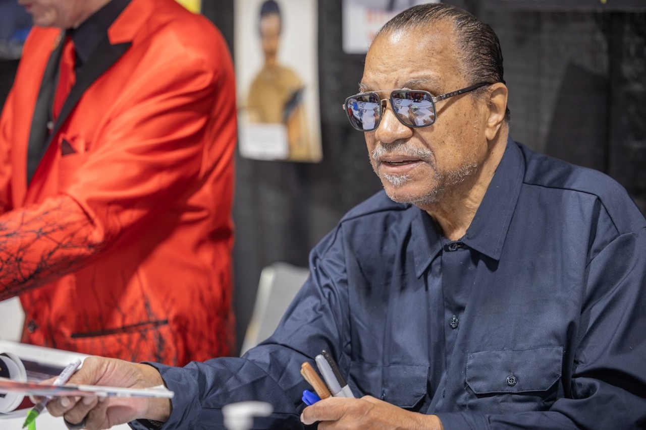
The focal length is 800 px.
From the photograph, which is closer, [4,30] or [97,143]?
[97,143]

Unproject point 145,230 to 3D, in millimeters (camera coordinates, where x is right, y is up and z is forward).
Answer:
(-512, -45, 2303)

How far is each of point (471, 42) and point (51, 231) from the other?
1143mm

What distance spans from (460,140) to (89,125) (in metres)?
1.11

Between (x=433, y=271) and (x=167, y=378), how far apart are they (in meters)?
0.65

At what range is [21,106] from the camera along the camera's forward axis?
2537 millimetres

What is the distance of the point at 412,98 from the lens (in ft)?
5.74

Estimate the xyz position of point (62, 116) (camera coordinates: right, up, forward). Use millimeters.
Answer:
(-753, 286, 2314)

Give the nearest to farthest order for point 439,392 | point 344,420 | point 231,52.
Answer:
point 344,420 → point 439,392 → point 231,52

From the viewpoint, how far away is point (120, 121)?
2207mm

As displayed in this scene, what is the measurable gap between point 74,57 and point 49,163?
0.34m

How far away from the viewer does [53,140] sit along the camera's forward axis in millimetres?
2324

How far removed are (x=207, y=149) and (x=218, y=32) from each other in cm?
38

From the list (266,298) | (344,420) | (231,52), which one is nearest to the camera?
(344,420)

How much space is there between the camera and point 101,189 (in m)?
2.10

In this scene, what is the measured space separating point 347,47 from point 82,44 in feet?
4.41

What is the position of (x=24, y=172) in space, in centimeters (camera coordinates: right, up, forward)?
(-90, 13, 242)

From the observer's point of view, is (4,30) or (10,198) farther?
(4,30)

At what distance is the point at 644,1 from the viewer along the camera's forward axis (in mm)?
2197

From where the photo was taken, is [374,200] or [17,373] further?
[374,200]

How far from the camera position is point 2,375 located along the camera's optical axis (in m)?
1.55

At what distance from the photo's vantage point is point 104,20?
7.83 feet

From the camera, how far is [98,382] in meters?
1.59
